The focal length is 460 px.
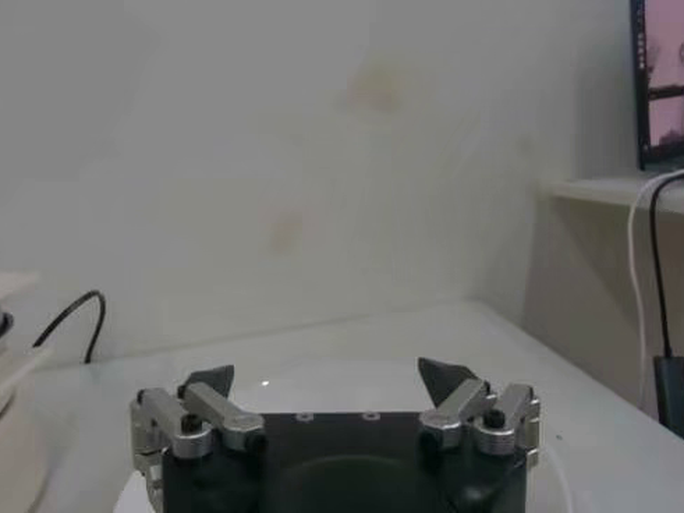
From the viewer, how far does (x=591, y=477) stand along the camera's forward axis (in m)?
0.342

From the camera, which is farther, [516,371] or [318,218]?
[318,218]

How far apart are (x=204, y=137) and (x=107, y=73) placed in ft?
0.467

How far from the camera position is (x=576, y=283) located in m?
0.742

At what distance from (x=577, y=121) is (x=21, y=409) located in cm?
76.1

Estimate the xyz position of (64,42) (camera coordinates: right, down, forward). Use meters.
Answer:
(-0.348, -0.268, 0.550)

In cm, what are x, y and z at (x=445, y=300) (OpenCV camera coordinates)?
(15.5, 6.7, 71.4)

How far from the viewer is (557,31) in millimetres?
657

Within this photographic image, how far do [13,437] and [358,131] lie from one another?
1.695ft

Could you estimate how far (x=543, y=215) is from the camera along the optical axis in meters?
0.712

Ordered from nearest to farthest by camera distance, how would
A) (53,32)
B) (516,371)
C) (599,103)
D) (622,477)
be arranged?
(622,477) → (516,371) → (53,32) → (599,103)

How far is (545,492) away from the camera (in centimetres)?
30.0

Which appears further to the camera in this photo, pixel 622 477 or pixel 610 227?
pixel 610 227

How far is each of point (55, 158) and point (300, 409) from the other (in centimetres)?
45.8

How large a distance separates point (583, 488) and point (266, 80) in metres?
0.549

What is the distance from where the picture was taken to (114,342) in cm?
63.9

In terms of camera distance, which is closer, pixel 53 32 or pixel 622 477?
pixel 622 477

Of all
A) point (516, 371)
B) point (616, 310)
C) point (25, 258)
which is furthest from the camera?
point (616, 310)

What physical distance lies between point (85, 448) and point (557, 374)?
0.487 m

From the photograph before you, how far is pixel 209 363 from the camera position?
0.594m

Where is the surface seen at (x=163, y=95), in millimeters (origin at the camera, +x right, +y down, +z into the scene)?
(-233, -209, 583)

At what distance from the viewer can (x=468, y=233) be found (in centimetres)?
69.8

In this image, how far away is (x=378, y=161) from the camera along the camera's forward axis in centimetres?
65.1
